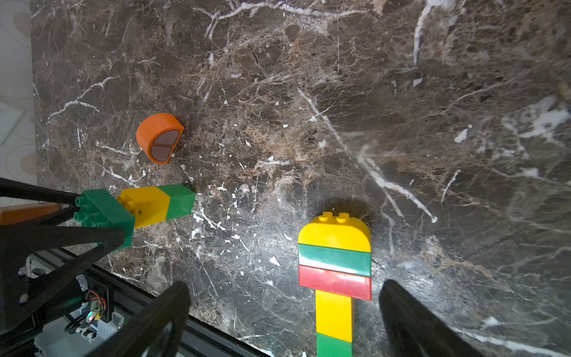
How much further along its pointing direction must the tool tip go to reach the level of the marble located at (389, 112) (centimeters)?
The marble located at (389, 112) is 12 cm ahead.
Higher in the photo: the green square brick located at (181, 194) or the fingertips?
In the photo, the green square brick located at (181, 194) appears higher than the fingertips.
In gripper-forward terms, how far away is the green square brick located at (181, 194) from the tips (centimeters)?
I'd say 17 cm.
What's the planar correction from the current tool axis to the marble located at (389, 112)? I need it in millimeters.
The alignment correction needed for the marble located at (389, 112) in the gripper's frame is 93 mm right and 56 mm up.
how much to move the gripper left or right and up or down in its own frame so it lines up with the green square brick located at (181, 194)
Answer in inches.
To center the green square brick located at (181, 194) on the tool axis, the gripper moves 6 in left and 2 in down.
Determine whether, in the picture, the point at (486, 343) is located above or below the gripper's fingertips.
The point at (486, 343) appears below the gripper's fingertips in the picture.
